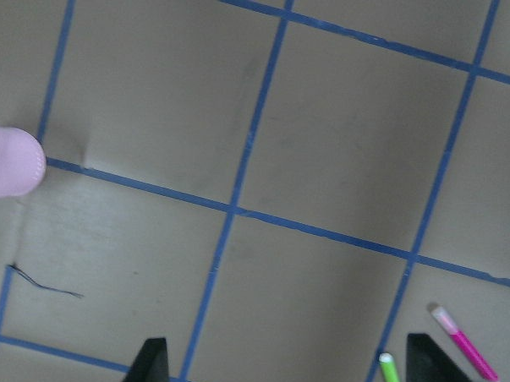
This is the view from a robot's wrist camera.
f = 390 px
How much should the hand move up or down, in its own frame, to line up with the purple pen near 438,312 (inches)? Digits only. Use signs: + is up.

-4.7

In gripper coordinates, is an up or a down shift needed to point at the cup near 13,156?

up

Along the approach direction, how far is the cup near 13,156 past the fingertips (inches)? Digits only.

10.2

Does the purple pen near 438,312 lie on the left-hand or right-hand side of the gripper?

right

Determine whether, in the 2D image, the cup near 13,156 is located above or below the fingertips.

above

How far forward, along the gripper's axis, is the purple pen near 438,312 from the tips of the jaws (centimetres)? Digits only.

33.3

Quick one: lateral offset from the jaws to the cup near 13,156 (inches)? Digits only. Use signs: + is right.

-10.4

